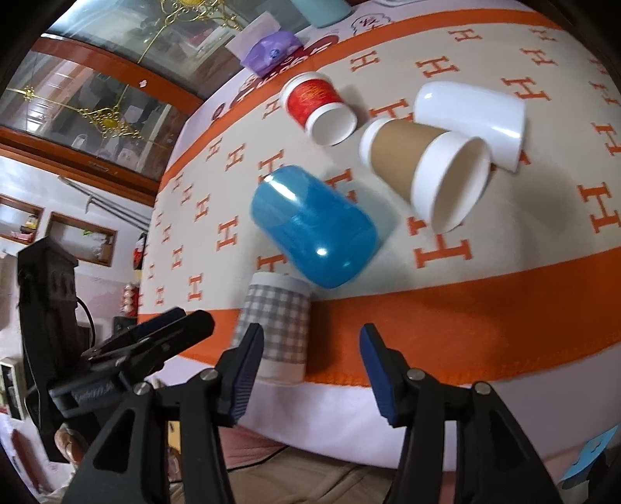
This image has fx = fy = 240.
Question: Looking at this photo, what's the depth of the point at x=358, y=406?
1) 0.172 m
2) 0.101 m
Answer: 1

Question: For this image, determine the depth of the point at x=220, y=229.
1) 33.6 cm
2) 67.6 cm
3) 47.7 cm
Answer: 1

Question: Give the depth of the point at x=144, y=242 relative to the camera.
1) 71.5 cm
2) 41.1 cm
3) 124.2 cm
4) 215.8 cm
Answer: 3

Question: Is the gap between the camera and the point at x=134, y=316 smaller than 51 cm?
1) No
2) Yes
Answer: 1

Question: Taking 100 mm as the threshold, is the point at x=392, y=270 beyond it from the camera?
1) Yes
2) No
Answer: 1

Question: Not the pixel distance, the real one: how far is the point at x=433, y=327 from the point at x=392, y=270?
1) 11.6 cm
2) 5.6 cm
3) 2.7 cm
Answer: 2

